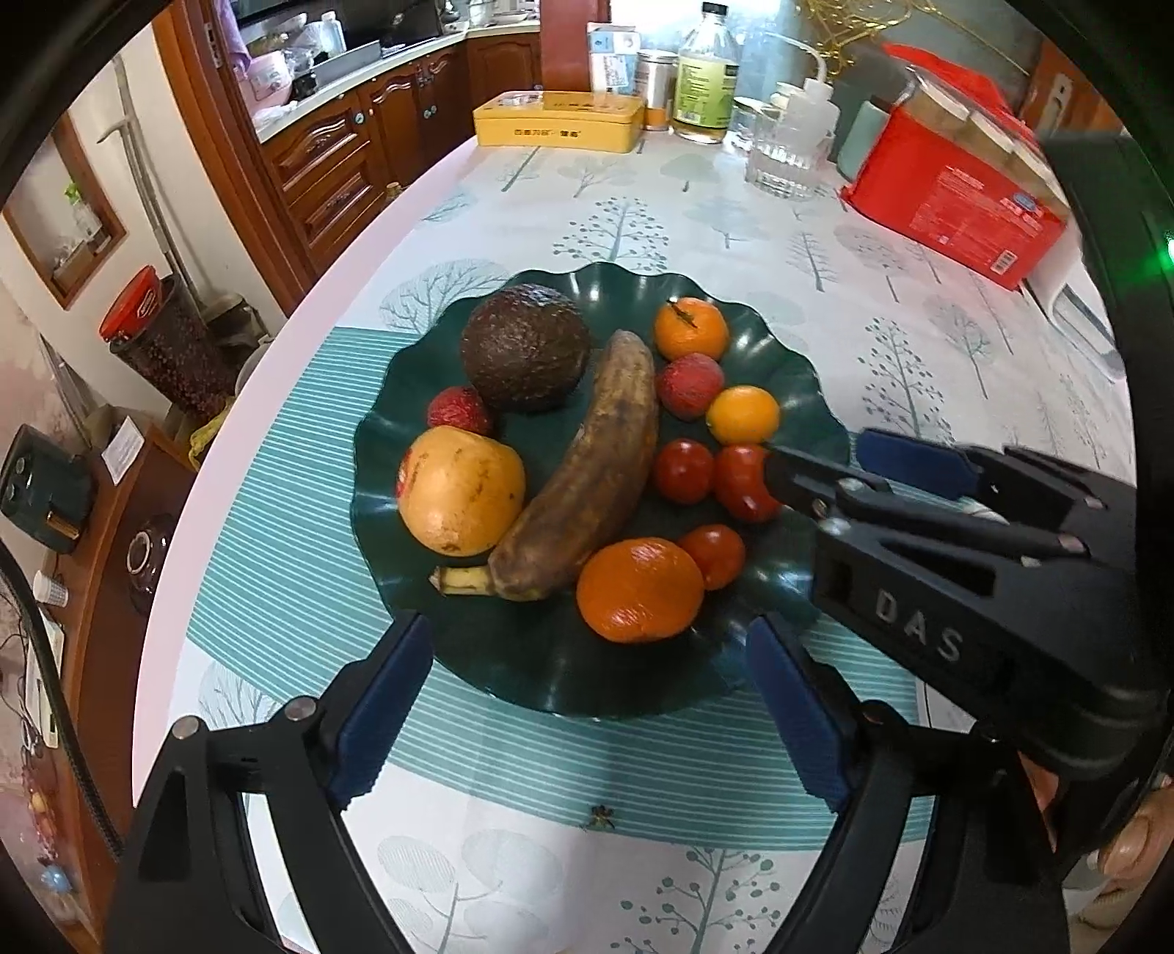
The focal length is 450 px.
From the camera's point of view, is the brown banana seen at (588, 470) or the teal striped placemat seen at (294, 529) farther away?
teal striped placemat
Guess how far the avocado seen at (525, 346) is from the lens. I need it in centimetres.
18.1
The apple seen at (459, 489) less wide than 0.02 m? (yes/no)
No.
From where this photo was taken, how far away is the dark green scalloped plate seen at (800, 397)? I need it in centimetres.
21.8
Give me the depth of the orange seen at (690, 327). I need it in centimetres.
21.6
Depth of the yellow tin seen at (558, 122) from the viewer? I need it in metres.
0.359
